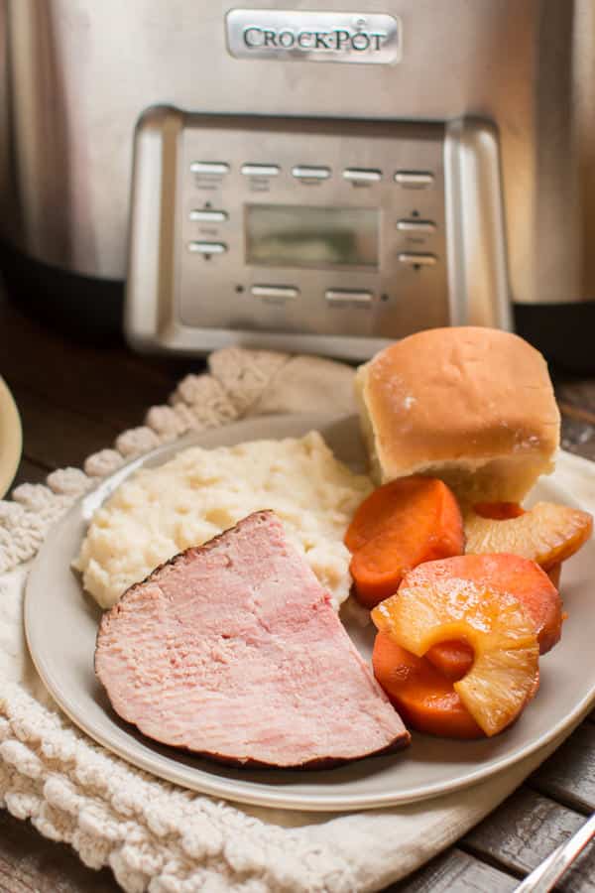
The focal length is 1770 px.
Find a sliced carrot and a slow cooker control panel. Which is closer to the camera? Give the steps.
Sliced carrot: pixel (502, 580), depth ~ 70.1 cm
Slow cooker control panel: pixel (309, 231), depth ~ 85.7 cm
Comparison: 70.1 < 85.7
Answer: sliced carrot
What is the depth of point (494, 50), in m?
0.798
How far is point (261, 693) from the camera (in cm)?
66.4
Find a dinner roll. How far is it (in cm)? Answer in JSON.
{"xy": [461, 412], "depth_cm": 76.1}
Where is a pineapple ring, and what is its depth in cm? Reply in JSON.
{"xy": [481, 631], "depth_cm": 66.7}
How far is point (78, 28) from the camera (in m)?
0.816
